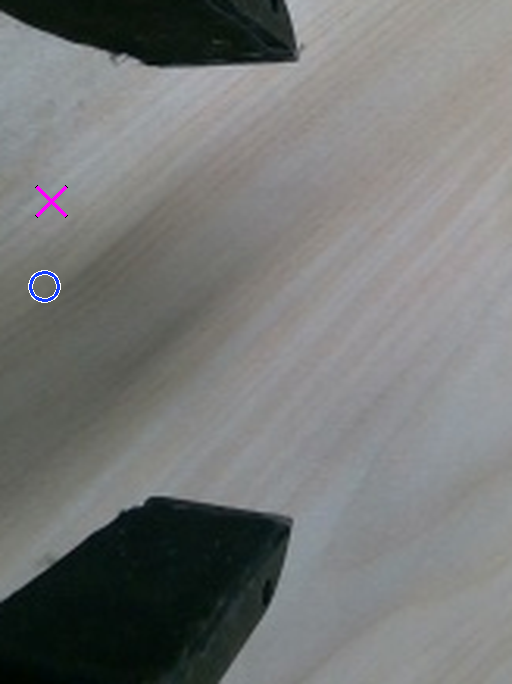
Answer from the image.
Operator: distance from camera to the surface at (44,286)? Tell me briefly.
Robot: The surface at (44,286) is at a depth of 142mm.
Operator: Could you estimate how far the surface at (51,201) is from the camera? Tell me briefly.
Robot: In camera coordinates, the surface at (51,201) has a depth of 141mm.
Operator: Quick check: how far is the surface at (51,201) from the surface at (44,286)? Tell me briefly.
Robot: The estimated distance from the surface at (44,286) to the surface at (51,201) is 17mm.
